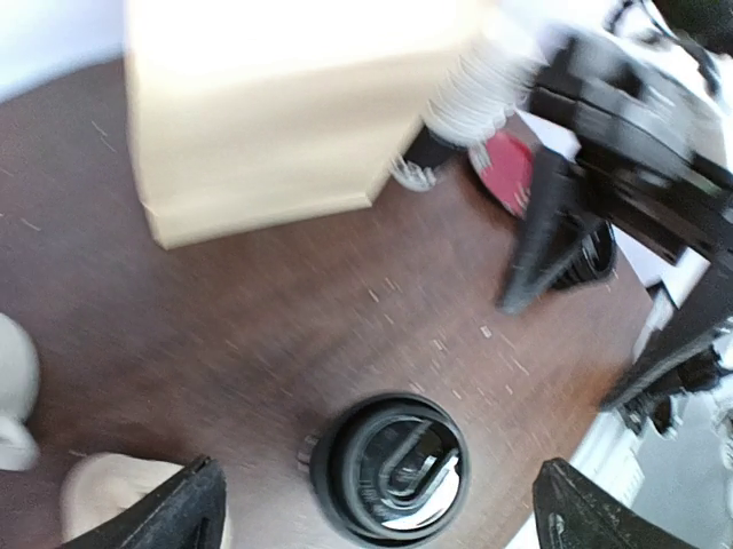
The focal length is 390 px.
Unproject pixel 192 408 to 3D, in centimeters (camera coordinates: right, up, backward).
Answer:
(-13.7, -9.1, -25.5)

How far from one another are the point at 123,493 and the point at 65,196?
10.34 inches

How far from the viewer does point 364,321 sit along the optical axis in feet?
1.108

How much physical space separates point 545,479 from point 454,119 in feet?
1.017

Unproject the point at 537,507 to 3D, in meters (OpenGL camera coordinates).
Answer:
(0.047, -0.065, -0.093)

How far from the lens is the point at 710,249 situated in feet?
0.344

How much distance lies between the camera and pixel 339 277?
34.6cm

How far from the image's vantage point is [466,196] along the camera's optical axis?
1.494 feet

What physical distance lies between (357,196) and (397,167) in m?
0.073

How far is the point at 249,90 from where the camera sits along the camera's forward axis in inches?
7.39

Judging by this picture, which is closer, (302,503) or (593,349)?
(302,503)

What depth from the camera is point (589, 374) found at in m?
0.421

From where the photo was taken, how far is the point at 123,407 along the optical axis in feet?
0.765

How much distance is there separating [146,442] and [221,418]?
0.062 meters

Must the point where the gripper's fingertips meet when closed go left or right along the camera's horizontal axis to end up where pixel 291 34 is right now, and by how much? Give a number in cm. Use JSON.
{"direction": "left", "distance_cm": 4.5}

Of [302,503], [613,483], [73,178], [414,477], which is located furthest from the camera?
[613,483]

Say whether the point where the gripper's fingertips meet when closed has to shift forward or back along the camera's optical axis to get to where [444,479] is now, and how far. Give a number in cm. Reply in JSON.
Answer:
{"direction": "forward", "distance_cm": 9.0}

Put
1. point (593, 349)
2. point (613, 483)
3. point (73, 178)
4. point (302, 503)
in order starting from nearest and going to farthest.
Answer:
1. point (302, 503)
2. point (73, 178)
3. point (613, 483)
4. point (593, 349)

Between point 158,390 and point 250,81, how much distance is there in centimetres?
22.2

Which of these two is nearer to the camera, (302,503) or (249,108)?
(249,108)

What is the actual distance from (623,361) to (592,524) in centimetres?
49.6

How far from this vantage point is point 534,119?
0.619 metres

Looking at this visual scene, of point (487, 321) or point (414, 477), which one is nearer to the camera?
point (414, 477)

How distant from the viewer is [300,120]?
9.06 inches

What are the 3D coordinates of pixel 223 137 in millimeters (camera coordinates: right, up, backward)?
(-95, 92, -214)

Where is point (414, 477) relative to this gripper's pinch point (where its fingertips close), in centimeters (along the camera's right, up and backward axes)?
(1.8, -4.5, -8.7)

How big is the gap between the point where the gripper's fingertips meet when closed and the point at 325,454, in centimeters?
9.3
